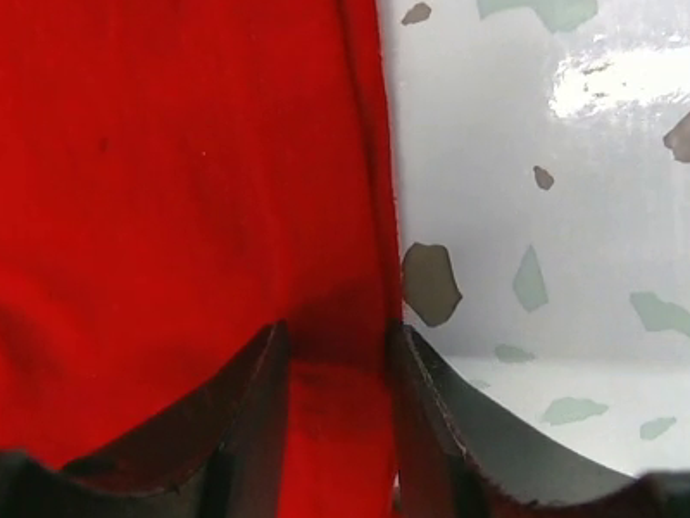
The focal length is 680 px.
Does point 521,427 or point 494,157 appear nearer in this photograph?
point 521,427

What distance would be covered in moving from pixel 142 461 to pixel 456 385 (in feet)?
0.167

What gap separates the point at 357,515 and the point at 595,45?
12.1 centimetres

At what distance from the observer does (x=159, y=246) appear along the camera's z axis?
5.62 inches

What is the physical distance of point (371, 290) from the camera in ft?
0.458

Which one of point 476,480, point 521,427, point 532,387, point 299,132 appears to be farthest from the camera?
point 532,387

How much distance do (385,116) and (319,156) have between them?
0.014 meters

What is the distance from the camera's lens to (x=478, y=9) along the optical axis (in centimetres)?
11.4

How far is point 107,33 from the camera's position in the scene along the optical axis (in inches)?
4.80

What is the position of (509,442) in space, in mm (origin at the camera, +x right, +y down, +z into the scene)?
(20, 23, 84)

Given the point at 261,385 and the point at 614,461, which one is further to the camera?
the point at 614,461

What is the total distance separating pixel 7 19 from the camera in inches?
4.84

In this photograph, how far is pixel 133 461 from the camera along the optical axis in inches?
2.95

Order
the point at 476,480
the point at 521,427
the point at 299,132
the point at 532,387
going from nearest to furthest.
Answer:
the point at 476,480
the point at 521,427
the point at 299,132
the point at 532,387

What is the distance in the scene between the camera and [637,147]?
0.121 meters

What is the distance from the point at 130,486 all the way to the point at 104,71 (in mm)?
86

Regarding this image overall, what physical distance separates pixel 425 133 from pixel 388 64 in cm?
1.4

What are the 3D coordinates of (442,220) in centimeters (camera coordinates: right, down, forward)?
(1.9, -0.8, 13.5)

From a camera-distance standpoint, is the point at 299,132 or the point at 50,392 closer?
the point at 299,132

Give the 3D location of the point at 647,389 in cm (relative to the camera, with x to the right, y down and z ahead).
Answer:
(6.6, 2.8, 14.8)

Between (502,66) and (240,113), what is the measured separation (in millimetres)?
48

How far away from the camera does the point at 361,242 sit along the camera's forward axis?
13.4 cm

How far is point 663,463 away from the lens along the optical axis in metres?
0.158
